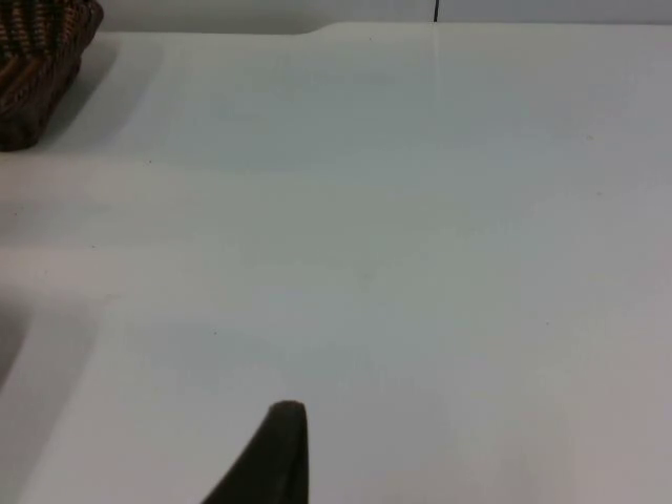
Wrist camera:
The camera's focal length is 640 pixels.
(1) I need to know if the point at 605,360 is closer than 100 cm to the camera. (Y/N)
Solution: Y
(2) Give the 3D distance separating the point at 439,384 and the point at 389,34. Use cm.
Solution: The distance is about 44.5 cm.
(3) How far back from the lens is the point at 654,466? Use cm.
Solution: The point at 654,466 sits about 39.0 cm away.
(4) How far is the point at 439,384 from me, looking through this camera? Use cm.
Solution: Its depth is about 43.0 cm.
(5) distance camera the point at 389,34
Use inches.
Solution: 28.2 in.
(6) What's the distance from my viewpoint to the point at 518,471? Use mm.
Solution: Roughly 390 mm.
